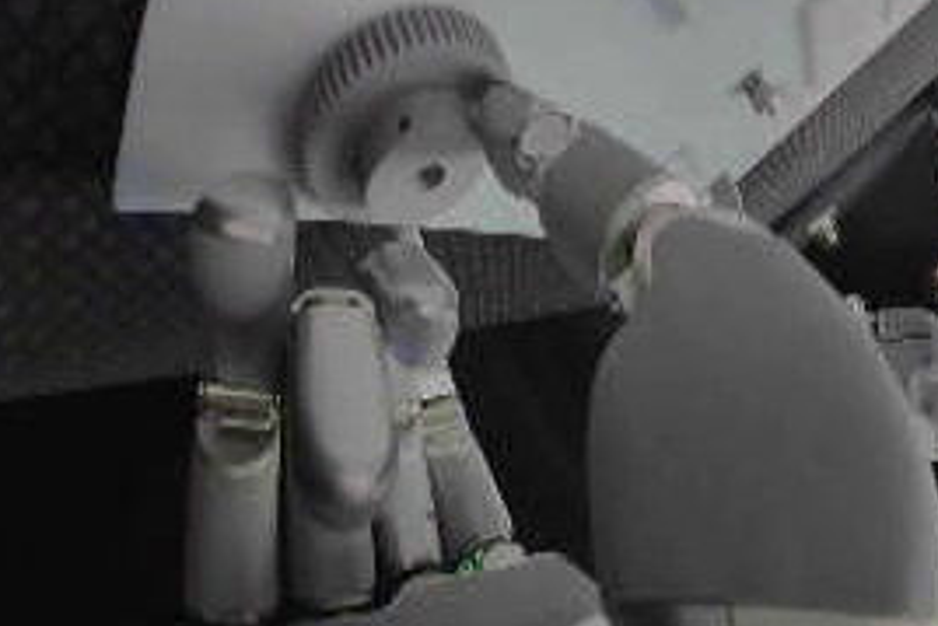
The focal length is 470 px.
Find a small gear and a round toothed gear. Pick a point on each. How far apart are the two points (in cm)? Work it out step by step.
Small gear: at (383, 61), depth ≈ 9.8 cm
Round toothed gear: at (383, 131), depth ≈ 10.9 cm
Gap in the image plane ≈ 1.0 cm
Depth gap = 10.9 - 9.8 = 1.1 cm
Straight-line distance = sqrt(gap in the image plane^2 + depth gap^2) = sqrt(1.0^2 + 1.1^2) = 1.5 cm
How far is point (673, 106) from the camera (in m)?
0.205
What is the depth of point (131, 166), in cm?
8.8
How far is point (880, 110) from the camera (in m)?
0.471
